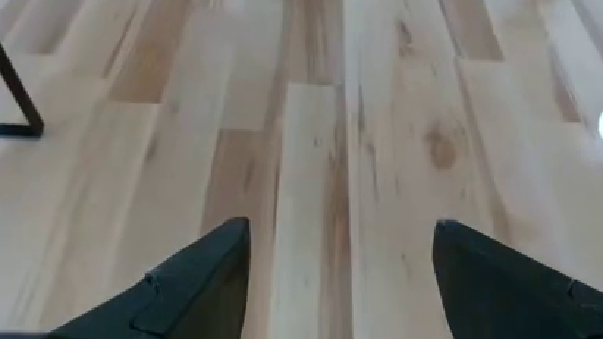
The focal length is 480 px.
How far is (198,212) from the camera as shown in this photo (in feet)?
0.92

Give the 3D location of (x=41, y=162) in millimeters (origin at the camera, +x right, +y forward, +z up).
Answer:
(-161, 295, 5)

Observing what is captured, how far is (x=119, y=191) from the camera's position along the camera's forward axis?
0.937ft

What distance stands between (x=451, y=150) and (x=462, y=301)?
0.793ft

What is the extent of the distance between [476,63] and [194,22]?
0.23 metres

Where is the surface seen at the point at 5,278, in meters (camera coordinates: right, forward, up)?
(-0.154, 0.249, -0.056)

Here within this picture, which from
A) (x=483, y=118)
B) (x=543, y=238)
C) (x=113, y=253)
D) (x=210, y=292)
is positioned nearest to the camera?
(x=210, y=292)

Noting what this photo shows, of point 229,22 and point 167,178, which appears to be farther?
point 229,22

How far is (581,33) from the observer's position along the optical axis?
0.41m

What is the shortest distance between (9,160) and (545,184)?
13.38 inches

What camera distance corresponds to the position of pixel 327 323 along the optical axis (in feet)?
0.80

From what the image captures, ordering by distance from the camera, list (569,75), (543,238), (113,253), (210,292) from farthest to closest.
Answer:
(569,75)
(543,238)
(113,253)
(210,292)

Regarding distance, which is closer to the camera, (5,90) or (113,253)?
(113,253)

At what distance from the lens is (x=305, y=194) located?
0.29 m

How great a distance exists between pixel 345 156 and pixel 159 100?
0.14 m

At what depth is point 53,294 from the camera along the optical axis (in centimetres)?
24.6

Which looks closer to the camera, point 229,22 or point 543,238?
point 543,238

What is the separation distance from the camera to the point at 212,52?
0.36m

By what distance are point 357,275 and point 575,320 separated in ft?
0.67

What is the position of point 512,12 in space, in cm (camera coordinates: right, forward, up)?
(19.1, 42.1, 14.2)

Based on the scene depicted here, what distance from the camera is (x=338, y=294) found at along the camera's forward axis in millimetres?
255

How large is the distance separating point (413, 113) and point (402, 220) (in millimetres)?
90

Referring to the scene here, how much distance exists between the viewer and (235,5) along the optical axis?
0.40m
